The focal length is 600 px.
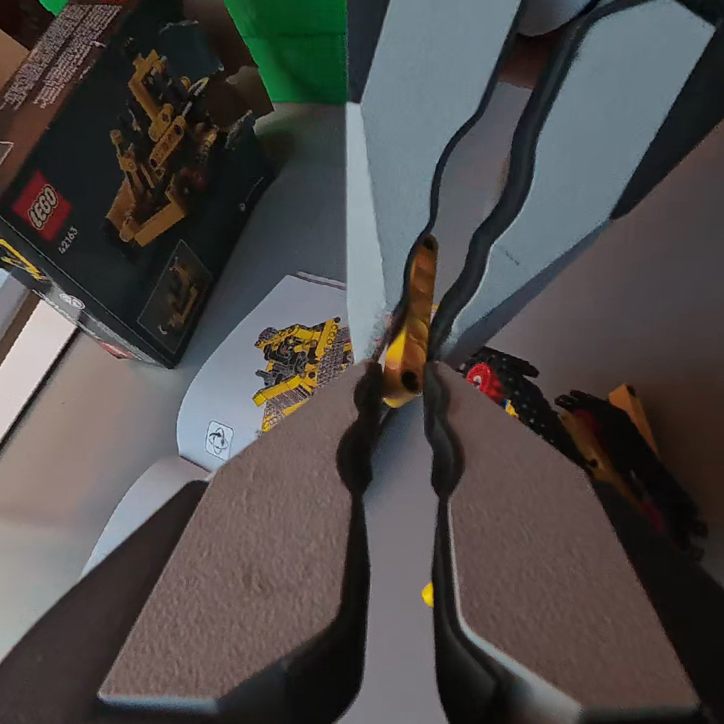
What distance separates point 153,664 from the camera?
0.07 meters

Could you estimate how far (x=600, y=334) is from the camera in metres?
0.25

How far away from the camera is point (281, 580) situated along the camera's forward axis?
0.08 m

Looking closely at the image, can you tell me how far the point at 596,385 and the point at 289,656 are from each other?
20.3cm

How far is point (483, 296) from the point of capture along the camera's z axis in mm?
143

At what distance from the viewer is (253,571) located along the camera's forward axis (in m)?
0.08

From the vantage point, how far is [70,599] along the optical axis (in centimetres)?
7.5

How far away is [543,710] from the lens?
6.0 cm

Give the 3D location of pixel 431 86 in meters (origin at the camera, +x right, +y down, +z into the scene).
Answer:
(0.015, -0.056, 0.130)

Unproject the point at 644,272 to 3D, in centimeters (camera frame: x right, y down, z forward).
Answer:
(12.3, -3.7, 25.6)

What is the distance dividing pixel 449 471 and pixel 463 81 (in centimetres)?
8.2

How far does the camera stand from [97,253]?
0.29 metres

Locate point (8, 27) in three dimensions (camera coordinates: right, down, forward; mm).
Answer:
(-1038, -976, 1983)

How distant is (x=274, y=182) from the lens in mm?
393
